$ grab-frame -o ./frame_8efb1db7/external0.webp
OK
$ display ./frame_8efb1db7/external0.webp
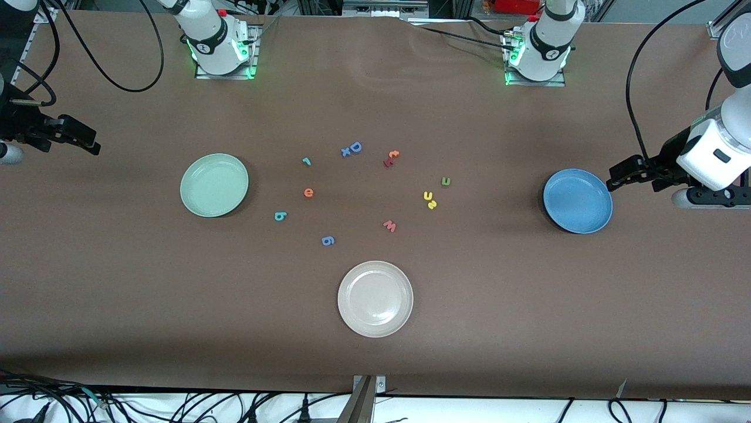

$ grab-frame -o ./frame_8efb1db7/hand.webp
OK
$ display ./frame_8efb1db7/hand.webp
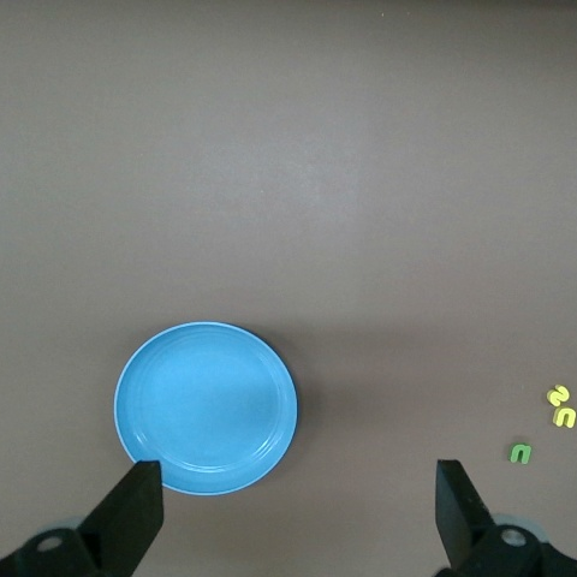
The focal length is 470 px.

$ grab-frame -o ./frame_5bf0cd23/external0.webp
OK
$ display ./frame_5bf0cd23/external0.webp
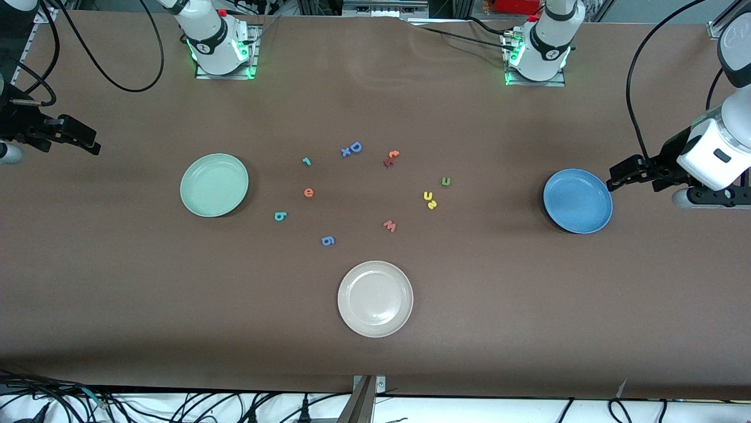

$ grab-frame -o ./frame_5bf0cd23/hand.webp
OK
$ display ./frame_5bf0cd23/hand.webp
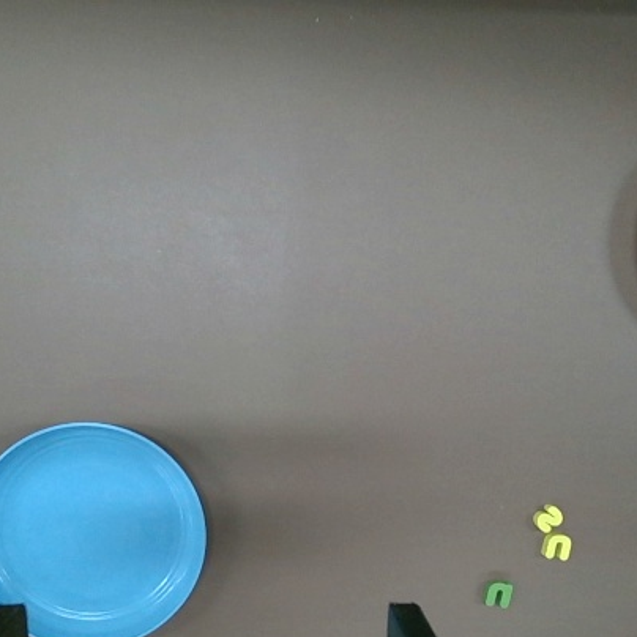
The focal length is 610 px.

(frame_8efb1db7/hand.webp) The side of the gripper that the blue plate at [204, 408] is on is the left.
